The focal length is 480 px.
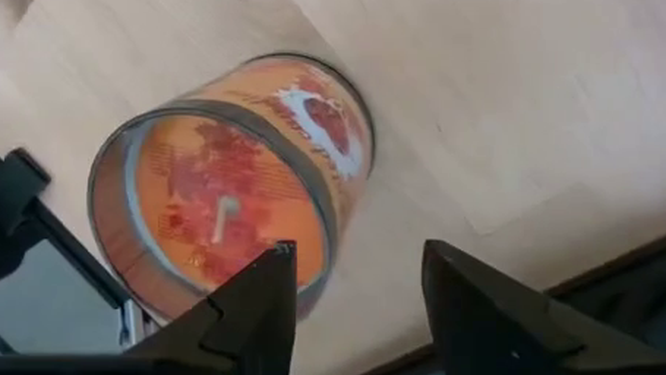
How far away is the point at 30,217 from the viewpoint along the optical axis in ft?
0.923

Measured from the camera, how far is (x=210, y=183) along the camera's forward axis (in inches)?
5.46

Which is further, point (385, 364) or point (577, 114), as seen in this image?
point (385, 364)

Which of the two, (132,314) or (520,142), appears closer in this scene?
(520,142)

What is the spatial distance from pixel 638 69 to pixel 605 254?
3.03 inches

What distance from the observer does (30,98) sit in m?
0.247

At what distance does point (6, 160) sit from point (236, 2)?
17.2cm

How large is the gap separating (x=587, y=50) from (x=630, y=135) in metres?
0.037

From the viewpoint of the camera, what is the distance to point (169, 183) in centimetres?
14.0

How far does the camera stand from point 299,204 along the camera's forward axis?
5.24 inches

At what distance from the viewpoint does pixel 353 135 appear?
172 mm

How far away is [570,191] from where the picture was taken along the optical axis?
19.7cm

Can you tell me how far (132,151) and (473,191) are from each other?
139 mm

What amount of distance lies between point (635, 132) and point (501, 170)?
0.163 ft

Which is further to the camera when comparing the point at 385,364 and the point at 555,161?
the point at 385,364

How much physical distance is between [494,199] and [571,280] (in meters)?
0.050

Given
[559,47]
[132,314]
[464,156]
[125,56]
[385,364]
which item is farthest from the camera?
[132,314]

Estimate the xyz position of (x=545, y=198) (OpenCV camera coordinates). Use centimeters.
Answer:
(8.8, 0.4, 20.0)

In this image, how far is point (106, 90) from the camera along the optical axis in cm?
23.3

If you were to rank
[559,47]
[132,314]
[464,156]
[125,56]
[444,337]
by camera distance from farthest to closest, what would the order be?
[132,314] > [125,56] > [464,156] > [559,47] > [444,337]

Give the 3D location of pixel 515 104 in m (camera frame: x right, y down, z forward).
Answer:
(0.071, -0.033, 0.188)

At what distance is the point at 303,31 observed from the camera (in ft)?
0.644

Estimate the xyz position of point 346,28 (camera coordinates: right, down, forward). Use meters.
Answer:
(0.005, -0.065, 0.192)
